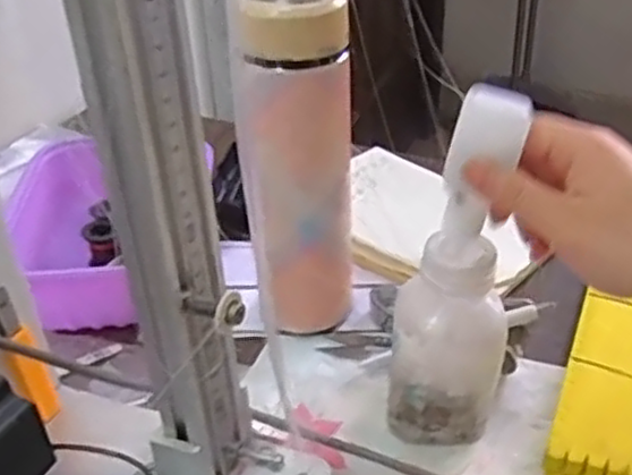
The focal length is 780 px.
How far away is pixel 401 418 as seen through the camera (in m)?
0.450

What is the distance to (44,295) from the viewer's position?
548 millimetres

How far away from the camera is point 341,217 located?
19.21 inches

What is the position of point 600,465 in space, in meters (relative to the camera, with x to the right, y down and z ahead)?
(0.154, 0.124, 0.397)

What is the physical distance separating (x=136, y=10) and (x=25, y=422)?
174mm

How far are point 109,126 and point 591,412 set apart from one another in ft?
0.980

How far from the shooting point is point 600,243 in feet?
1.119

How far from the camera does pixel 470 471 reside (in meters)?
0.432

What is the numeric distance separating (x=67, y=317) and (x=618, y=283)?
0.366 meters

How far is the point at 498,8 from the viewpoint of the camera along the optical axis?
5.968ft

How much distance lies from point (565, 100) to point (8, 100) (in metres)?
1.759

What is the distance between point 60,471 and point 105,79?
0.790 ft

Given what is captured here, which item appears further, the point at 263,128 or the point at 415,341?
the point at 263,128

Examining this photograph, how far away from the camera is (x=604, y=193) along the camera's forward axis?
34.2cm

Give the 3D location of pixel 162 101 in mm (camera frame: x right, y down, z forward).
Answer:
(-54, -50, 302)

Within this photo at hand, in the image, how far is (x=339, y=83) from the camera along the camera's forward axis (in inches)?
17.88

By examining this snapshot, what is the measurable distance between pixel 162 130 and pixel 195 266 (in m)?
0.065

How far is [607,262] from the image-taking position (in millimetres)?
342

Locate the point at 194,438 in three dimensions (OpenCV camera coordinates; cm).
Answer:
(-5.6, 9.5, 38.3)
